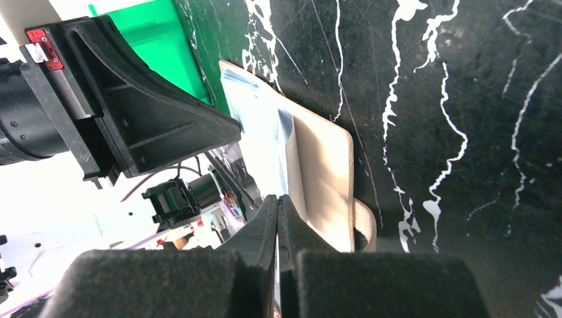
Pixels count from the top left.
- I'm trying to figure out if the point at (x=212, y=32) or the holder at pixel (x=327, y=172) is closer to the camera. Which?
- The holder at pixel (x=327, y=172)
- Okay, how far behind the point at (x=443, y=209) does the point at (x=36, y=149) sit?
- 8.1 cm
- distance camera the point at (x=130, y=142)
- 19.3 cm
